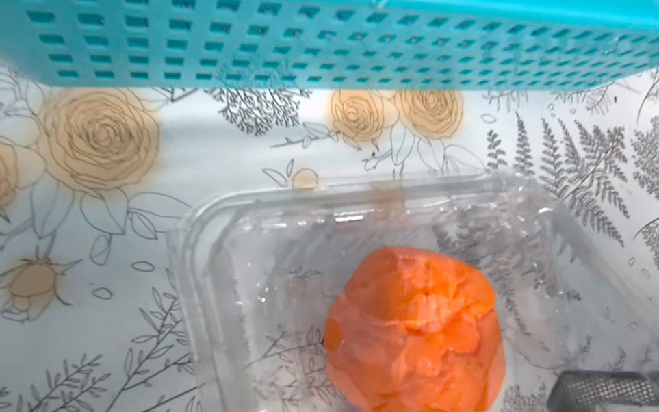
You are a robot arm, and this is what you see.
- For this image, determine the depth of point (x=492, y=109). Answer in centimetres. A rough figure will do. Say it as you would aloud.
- Twenty-five centimetres
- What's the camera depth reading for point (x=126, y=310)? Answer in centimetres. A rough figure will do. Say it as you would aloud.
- Sixteen centimetres
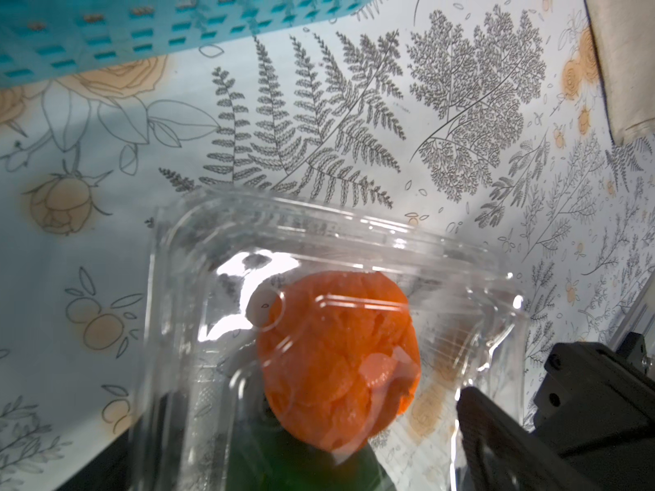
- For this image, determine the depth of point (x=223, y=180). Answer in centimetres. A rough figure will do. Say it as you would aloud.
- Twelve centimetres
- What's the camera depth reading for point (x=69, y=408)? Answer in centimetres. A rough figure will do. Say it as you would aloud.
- Ten centimetres
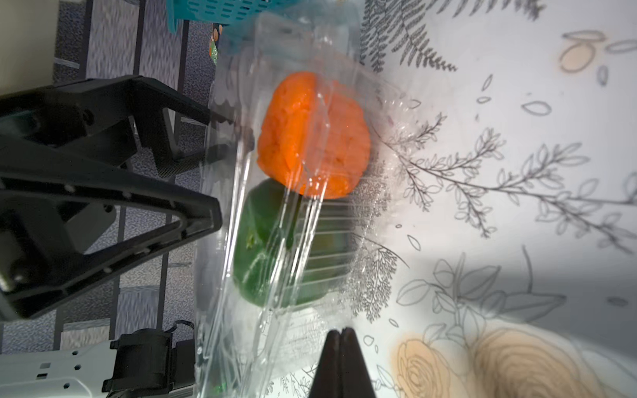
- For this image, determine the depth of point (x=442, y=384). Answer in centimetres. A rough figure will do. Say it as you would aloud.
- Ten centimetres
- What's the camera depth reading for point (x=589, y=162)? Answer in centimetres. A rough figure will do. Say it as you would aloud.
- Six centimetres
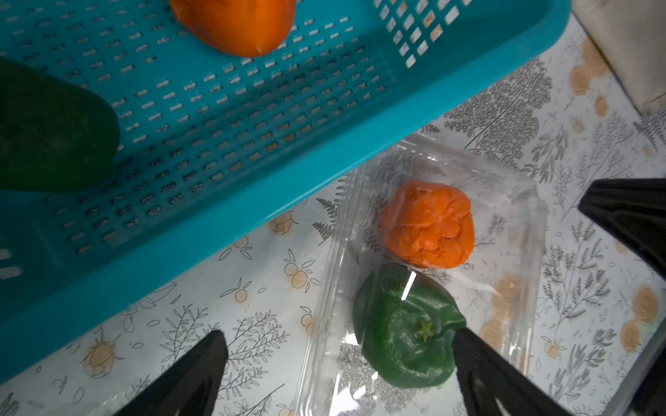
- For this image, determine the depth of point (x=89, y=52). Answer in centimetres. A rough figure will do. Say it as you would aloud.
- Sixteen centimetres
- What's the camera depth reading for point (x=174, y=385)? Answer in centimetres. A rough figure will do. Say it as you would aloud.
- Seven centimetres
